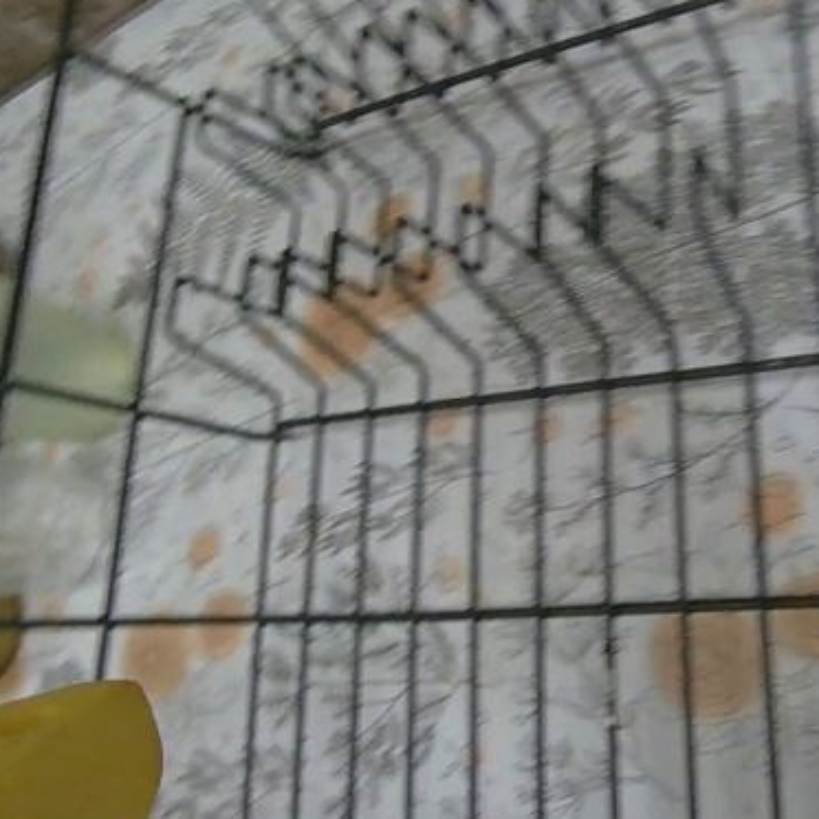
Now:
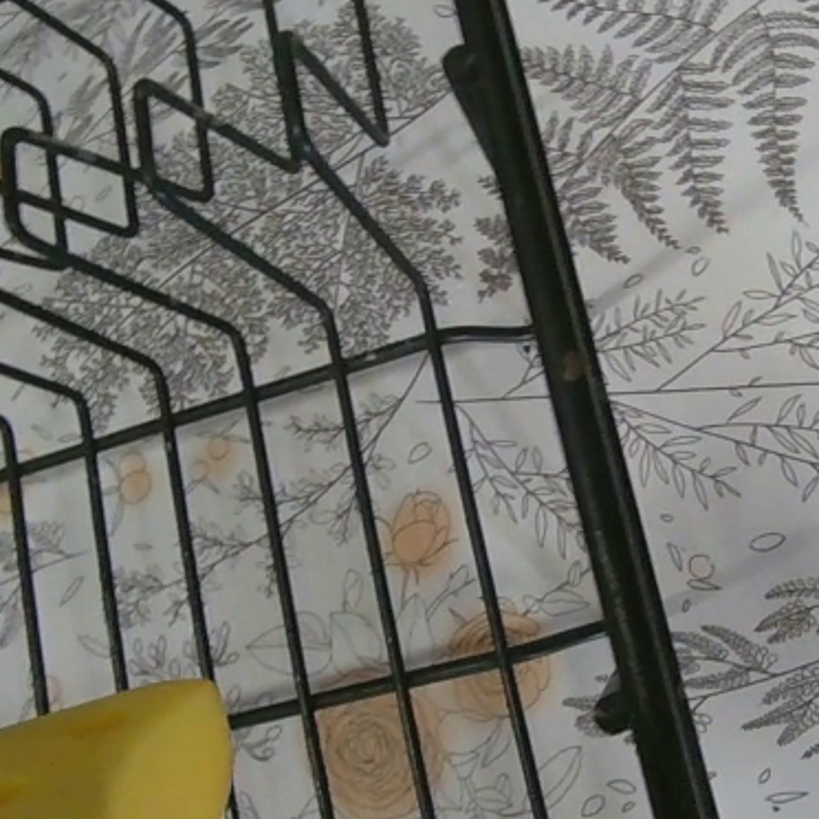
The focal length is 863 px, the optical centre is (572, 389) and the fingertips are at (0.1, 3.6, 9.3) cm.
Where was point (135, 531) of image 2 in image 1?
[541, 463]
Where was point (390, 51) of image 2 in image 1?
[804, 141]
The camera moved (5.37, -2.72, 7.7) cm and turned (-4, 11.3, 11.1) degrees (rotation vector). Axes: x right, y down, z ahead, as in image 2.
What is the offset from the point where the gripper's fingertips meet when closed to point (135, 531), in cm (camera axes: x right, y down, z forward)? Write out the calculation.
In image 1: (541, 463)
Lens distortion: small
With the camera's turn undone = (541, 463) rotated by (4, -11.3, -11.1) degrees = (378, 425)
Shift in x = 378 - 135 = 243 px
Pixels from centre = 378 - 572 = -194 px
Depth = (focal length * move right - pixels from centre * move ahead) / shift = (863 * 5.37 - (-194) * 7.7) / 243 = (4634.31 - (-1493.8)) / 243 = 6128.11 / 243 = 25.2 cm
Right of the camera = (x - centre x) * depth / focal length = (135 - 572) * 25.2 / 863 = -12.8 cm
Down from the camera = (y - centre y) * depth / focal length = (531 - 389) * 25.2 / 863 = 4.1 cm
From the fingertips = (right, down, depth) - fingertips = (-12.8, 4.1, 25.2) - (0.1, 3.6, 9.3) = (-12.9, 0.5, 15.9) cm
Would closing now pinch that exact spot? no
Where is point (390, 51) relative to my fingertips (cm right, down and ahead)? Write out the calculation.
In image 1: (804, 141)
Lens distortion: small
With the camera's turn undone = (804, 141) rotated by (4, -11.3, -11.1) degrees = (576, 58)
Shift in x = 576 - 390 = 186 px
Pixels from centre = 576 - 572 = 4 px
Depth = (focal length * move right - pixels from centre * move ahead) / shift = (863 * 5.37 - 4 * 7.7) / 186 = (4634.31 - 30.8) / 186 = 4603.51 / 186 = 24.8 cm
Right of the camera = (x - centre x) * depth / focal length = (390 - 572) * 24.8 / 863 = -5.2 cm
Down from the camera = (y - centre y) * depth / focal length = (51 - 389) * 24.8 / 863 = -9.7 cm
From the fingertips = (right, down, depth) - fingertips = (-5.2, -9.7, 24.8) - (0.1, 3.6, 9.3) = (-5.3, -13.3, 15.5) cm
Would closing now pinch that exact spot? no
